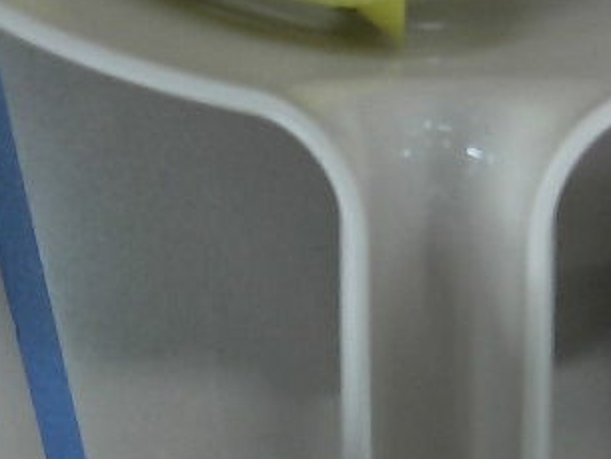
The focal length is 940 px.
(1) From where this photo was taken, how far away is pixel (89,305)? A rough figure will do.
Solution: 8 inches
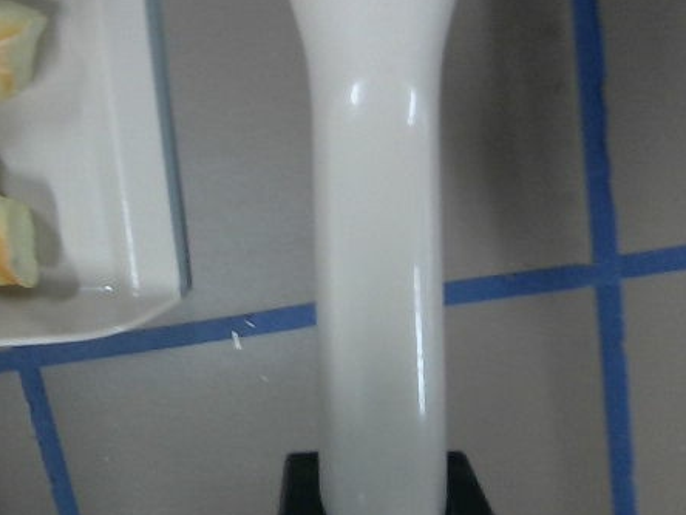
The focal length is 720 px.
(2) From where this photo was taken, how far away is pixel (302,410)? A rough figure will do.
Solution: 12 inches
